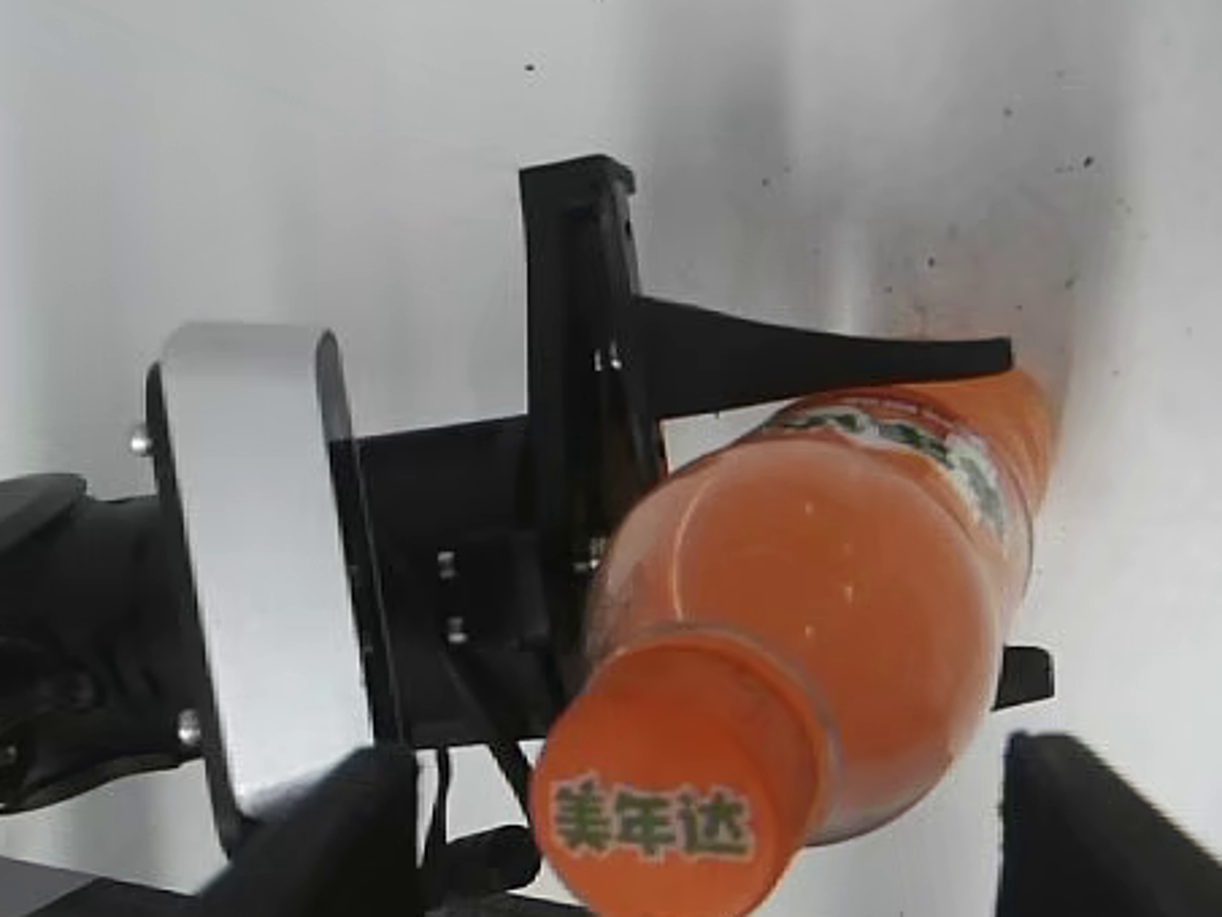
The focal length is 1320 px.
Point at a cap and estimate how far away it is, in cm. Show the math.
Position in the image: (679, 783)
Opposite edges: (587, 902), (776, 666)
Size in pixels = sqrt((776 - 587)**2 + (902 - 666)**2) = 302 px
True size ~ 3.3 cm
Depth = focal length * true size / size in pixels = 1320 * 3.3 / 302 = 14.4 cm
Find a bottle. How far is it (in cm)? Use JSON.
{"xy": [801, 609], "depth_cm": 16.5}
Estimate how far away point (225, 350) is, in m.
0.19
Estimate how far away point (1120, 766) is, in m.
0.36
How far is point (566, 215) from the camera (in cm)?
25.4
